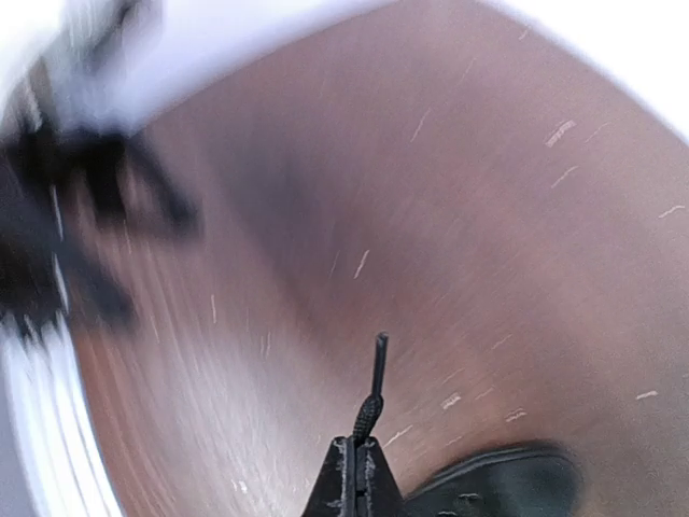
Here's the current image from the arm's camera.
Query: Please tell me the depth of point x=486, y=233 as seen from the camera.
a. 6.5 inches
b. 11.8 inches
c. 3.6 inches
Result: b
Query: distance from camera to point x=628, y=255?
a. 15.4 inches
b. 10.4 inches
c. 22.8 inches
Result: b
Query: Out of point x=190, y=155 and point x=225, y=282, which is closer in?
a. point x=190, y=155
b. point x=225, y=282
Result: b
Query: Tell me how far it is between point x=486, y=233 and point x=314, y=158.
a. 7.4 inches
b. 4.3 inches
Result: a
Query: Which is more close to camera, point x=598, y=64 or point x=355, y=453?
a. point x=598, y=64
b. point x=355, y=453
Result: b
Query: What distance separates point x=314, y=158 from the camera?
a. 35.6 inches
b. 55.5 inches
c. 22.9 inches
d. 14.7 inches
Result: d
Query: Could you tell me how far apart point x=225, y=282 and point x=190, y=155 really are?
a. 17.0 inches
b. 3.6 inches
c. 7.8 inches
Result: c
